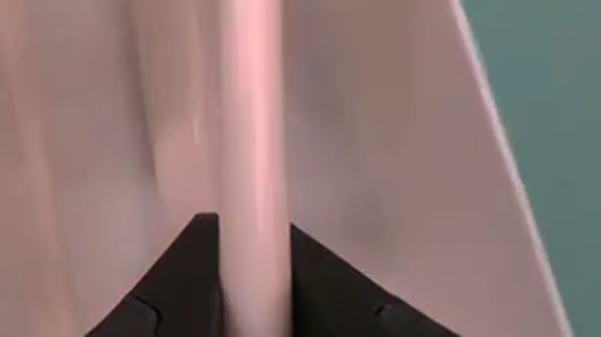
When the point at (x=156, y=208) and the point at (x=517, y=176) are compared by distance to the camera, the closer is the point at (x=156, y=208).
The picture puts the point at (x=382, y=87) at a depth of 16 cm.
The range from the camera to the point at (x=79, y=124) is 14 cm.
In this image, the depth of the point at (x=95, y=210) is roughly 14 cm.
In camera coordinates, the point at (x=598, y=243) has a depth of 19 cm.
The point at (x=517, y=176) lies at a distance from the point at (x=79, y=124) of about 11 cm.
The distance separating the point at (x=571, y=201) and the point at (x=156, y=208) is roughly 11 cm.
